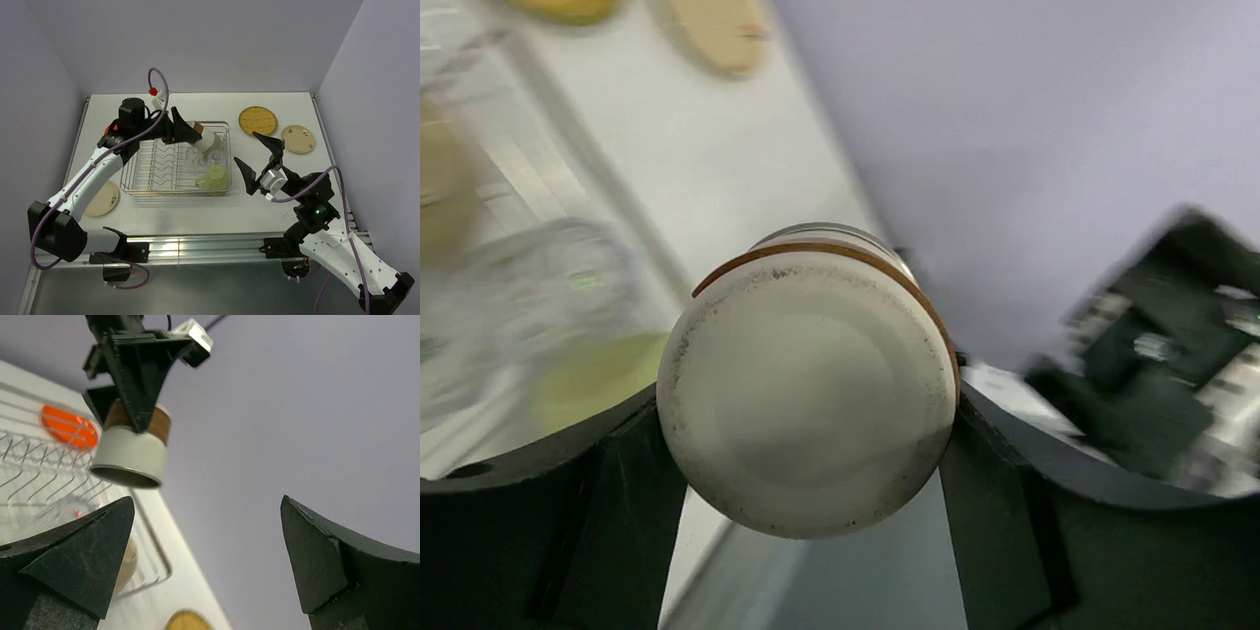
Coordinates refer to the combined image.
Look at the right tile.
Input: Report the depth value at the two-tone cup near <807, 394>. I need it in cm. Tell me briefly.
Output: The two-tone cup near <807, 394> sits about 10.9 centimetres away.
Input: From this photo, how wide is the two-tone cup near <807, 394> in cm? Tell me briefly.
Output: Just about 6.4 centimetres.
